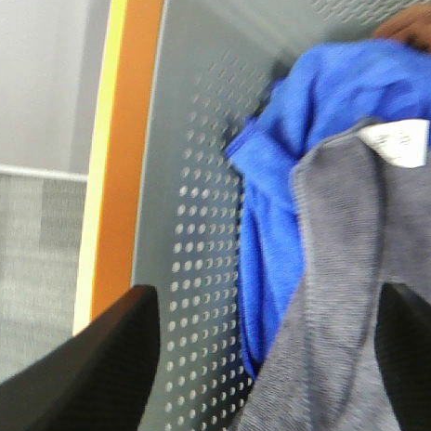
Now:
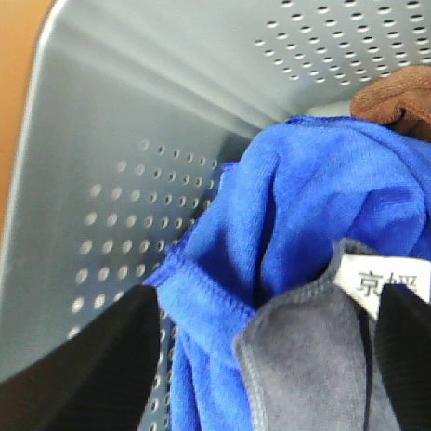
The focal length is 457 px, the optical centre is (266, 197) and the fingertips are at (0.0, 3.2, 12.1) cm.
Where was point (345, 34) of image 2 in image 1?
out of view
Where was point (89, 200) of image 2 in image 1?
[193, 85]
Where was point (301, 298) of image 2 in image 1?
[336, 143]
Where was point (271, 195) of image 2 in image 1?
[313, 94]
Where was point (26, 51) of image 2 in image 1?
out of view
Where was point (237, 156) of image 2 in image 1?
[284, 77]
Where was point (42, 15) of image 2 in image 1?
out of view
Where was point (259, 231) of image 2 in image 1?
[306, 117]
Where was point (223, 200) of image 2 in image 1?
[279, 98]
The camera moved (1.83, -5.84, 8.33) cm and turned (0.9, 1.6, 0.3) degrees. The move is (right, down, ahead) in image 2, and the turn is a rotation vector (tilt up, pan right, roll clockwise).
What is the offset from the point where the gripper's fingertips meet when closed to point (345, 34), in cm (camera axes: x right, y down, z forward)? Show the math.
In image 1: out of view, so can't triangulate
Estimated depth ≈ 19.3 cm
Right of the camera = (x - centre x) × depth / focal length = (345 - 266) × 19.3 / 457 = 3.3 cm
Down from the camera = (y - centre y) × depth / focal length = (34 - 197) × 19.3 / 457 = -6.9 cm
From the fingertips = (right, down, depth) - fingertips = (3.3, -6.9, 19.3) - (0.0, 3.2, 12.1) = (3.3, -10.1, 7.2) cm
Between the fingers? no
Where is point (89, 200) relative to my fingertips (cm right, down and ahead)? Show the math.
In image 1: (193, 85)
Lens distortion: small
With the camera's turn undone = (193, 85) rotated by (-0.9, -1.6, -0.3) degrees = (180, 92)
Shift in y = 92 - 200 = -108 px
Pixels from centre = 92 - 197 = -105 px
Depth = (focal length × move down - pixels from centre × move ahead) / shift = (457 × (-5.84) - (-105) × 8.33) / (-108) = (-2668.88 - (-874.65)) / (-108) = -1794.23 / (-108) = 16.6 cm
Right of the camera = (x - centre x) × depth / focal length = (89 - 266) × 16.6 / 457 = -6.4 cm
Down from the camera = (y - centre y) × depth / focal length = (200 - 197) × 16.6 / 457 = 0.1 cm
From the fingertips = (right, down, depth) - fingertips = (-6.4, 0.1, 16.6) - (0.0, 3.2, 12.1) = (-6.4, -3.1, 4.5) cm
Between the fingers? no
